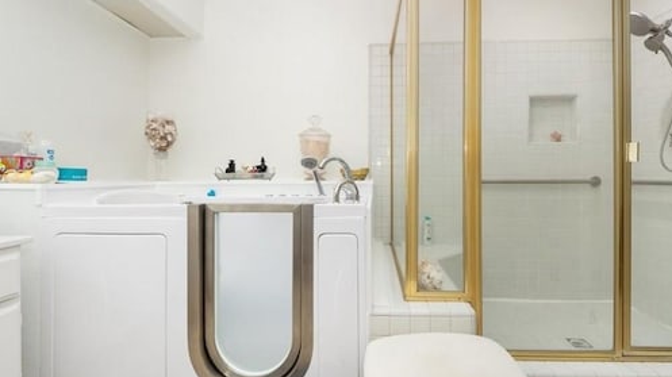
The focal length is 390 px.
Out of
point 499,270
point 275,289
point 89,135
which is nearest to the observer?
point 275,289

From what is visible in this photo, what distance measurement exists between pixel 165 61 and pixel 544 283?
9.29 ft

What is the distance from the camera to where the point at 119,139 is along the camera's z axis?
2.66 metres

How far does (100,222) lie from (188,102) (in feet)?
5.33

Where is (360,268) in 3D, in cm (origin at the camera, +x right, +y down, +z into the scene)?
(9, 28, 137)

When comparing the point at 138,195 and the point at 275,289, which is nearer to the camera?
the point at 275,289

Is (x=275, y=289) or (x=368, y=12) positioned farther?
(x=368, y=12)

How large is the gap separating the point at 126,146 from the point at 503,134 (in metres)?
2.38

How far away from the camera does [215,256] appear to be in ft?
4.76

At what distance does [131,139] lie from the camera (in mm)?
2776

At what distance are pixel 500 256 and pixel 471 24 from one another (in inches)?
40.7

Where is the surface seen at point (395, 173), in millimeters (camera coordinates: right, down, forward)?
(378, -93, 2415)

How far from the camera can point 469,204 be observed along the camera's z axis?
1644 mm

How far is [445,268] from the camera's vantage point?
5.55 ft

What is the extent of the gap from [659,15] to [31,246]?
2.68 metres

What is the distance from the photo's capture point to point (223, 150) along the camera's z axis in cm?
289

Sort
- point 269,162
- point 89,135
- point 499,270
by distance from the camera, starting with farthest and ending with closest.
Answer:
1. point 269,162
2. point 89,135
3. point 499,270

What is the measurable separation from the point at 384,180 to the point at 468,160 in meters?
1.16

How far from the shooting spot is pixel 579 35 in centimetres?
170

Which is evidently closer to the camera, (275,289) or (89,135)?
(275,289)

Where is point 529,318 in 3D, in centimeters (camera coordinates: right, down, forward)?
(89, 59, 174)

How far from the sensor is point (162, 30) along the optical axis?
276 cm

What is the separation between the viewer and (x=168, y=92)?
2.91 meters
